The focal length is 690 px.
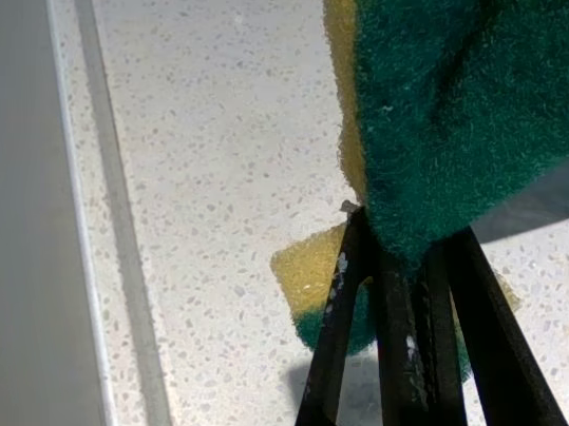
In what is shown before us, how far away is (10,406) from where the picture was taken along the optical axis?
219 millimetres

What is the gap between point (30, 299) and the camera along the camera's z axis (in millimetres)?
257

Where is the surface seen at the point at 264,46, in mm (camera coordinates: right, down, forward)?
(-11, -102, 434)

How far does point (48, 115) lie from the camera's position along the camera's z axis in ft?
1.115

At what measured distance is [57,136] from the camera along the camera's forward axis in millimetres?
342

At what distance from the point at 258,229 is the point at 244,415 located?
0.322 ft

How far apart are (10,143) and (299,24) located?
0.706ft

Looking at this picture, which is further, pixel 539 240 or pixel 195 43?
pixel 195 43

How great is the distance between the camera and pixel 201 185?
0.383 m

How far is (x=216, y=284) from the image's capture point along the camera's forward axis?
351 millimetres

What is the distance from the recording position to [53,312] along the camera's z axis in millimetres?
273

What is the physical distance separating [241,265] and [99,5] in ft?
0.730

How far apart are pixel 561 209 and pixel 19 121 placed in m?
0.271

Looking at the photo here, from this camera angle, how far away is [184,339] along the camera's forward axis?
0.339 m

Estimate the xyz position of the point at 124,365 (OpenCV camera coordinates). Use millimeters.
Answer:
(-69, 67, 302)

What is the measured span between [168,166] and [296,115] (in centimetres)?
7.8

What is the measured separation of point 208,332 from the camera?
339 mm

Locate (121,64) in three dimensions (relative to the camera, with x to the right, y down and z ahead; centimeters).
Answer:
(-9.9, -9.1, 43.9)

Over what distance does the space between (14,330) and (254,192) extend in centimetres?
16.6
